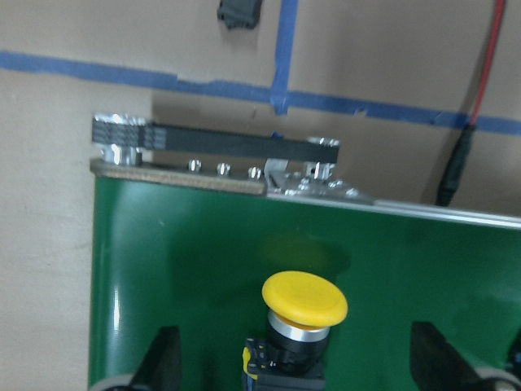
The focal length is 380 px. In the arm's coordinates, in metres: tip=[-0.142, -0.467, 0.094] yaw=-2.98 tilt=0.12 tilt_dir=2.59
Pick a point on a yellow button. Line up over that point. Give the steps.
Yellow button: pixel (304, 299)
Spot straight below the gripper: (289, 323)
Error right in the image ≈ 0.008 m
Error up in the image ≈ 0.010 m
Image right, in the arm's axes = (cos(yaw), sin(yaw)) = (cos(-2.98), sin(-2.98)) = (-0.987, -0.161)
Image up, in the arm's axes = (-sin(yaw), cos(yaw)) = (0.161, -0.987)
Move = error right · image right + error up · image up = 0.008 · (-0.987, -0.161) + 0.010 · (0.161, -0.987) = (-0.006, -0.011) m
Target = tip + move = (-0.142, -0.467) + (-0.006, -0.011) = (-0.148, -0.478) m
Distance to move = √((-0.006)² + (-0.011)²) = 0.013 m
Lined up before the move (within 0.02 m)? 0.013 < 0.02, so yes
